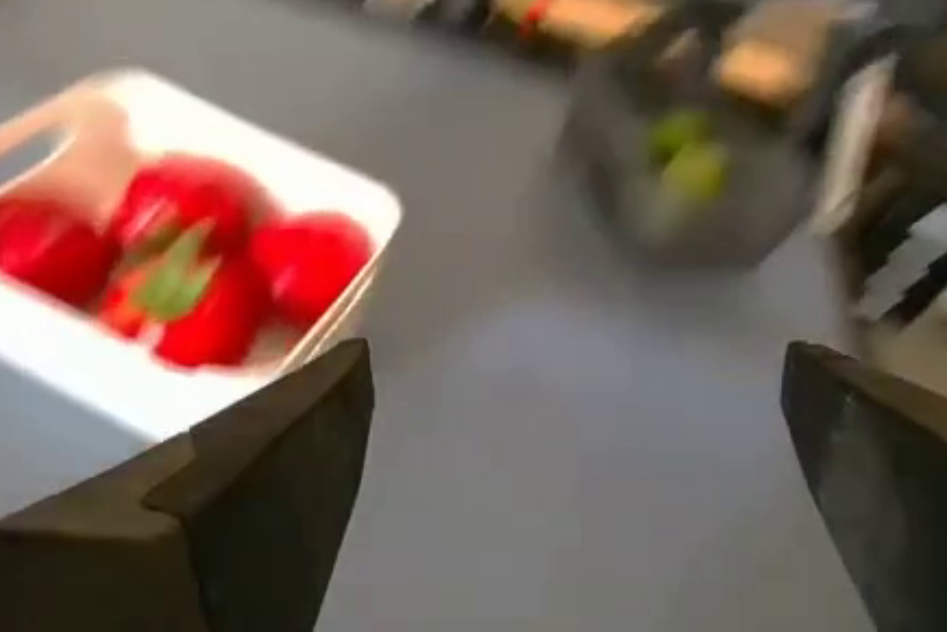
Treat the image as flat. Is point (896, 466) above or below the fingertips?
below

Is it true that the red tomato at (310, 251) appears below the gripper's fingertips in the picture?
no

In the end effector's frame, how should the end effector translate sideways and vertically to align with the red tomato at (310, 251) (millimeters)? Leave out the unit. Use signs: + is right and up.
(-117, -69)

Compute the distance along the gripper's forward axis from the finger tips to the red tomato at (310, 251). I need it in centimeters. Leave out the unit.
24.1

